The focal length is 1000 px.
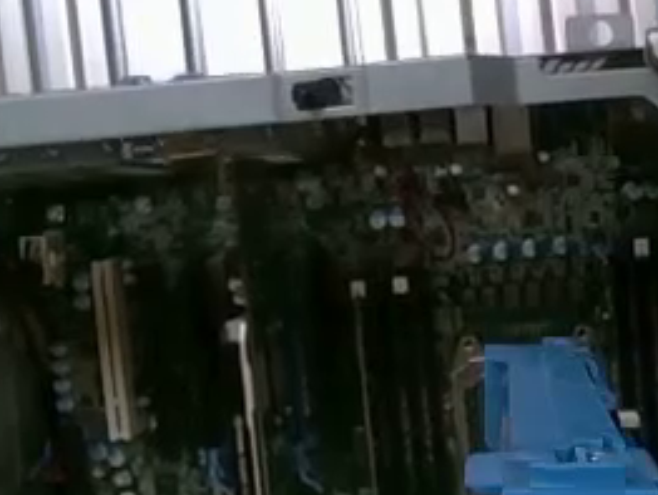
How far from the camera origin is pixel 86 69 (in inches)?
20.42

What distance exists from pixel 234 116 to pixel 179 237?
17.1 cm

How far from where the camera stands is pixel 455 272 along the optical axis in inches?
18.99

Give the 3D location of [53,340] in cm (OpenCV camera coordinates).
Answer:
(-13.1, 4.5, 50.6)

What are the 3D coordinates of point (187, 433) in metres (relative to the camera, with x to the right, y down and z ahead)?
(-0.068, 0.091, 0.503)

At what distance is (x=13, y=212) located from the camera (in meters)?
0.50

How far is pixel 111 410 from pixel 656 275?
0.27 m

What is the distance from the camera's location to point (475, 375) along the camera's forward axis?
0.48 meters

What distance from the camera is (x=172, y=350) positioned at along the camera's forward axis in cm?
50.3

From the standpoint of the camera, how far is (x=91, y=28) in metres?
0.52

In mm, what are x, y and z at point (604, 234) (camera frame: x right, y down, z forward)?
(134, -6, 472)

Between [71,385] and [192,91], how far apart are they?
0.22m

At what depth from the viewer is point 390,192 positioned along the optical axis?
1.589 feet

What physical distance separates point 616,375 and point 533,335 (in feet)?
0.15

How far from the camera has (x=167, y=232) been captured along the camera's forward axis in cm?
50.3

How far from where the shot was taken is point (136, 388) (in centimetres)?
50.4
